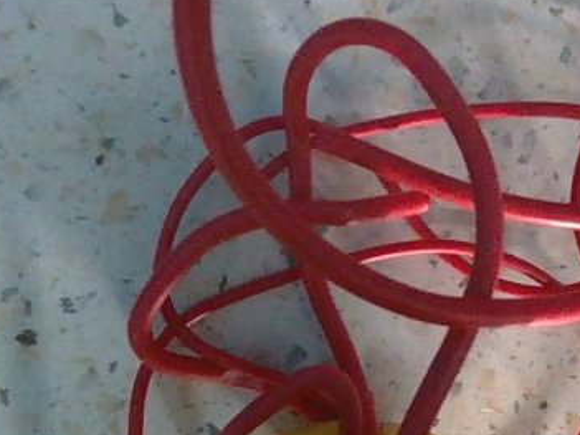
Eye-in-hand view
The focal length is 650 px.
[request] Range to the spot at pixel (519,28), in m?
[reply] 0.090
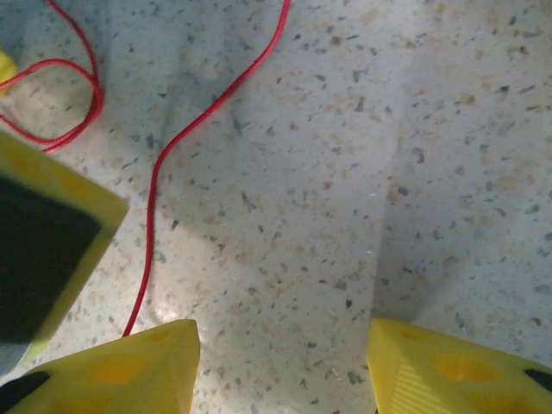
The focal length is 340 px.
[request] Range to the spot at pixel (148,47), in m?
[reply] 0.115
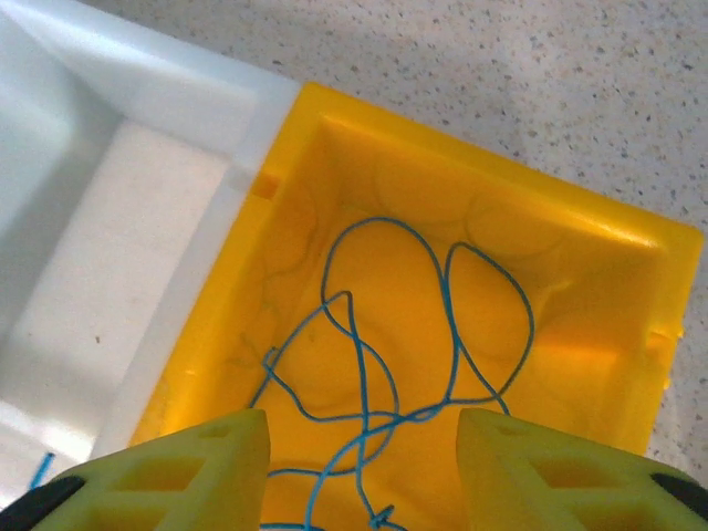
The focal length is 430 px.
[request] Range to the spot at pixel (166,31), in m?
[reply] 0.225
